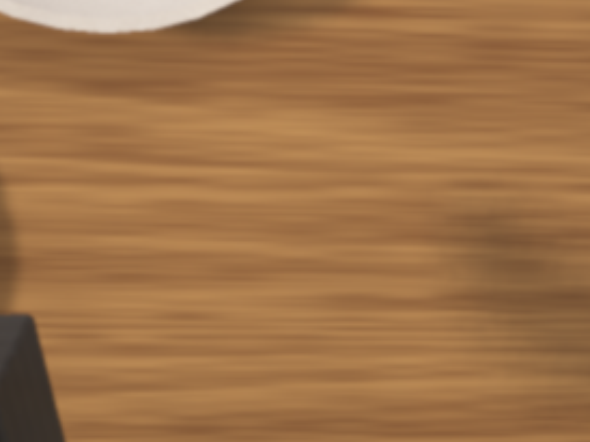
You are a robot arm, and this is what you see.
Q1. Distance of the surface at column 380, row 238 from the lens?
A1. 23.0 centimeters

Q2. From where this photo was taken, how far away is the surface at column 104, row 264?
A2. 23.7 centimeters

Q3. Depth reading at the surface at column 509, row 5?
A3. 19.2 centimeters

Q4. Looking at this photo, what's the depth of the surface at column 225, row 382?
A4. 26.1 centimeters

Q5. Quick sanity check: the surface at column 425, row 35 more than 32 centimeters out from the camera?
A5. nope

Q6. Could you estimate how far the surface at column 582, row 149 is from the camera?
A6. 21.3 centimeters

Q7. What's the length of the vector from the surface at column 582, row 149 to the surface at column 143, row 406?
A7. 16.4 centimeters

